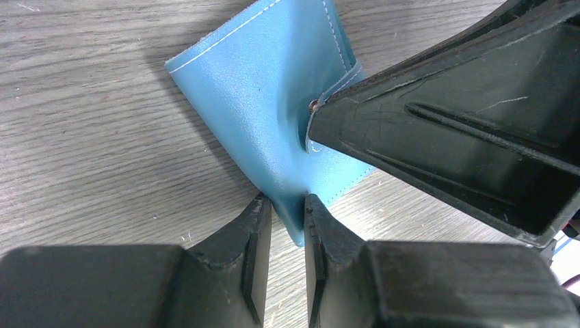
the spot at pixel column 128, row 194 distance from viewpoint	11.8 cm
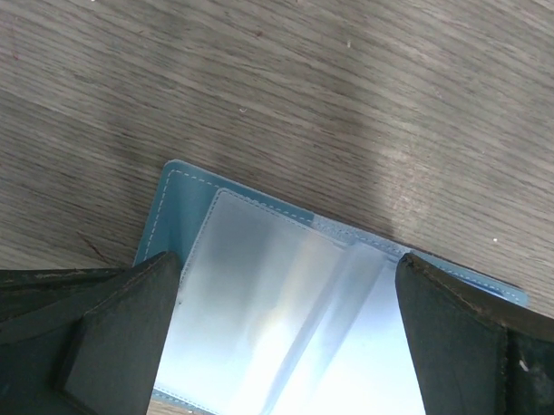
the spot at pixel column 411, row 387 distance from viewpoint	17.7 cm
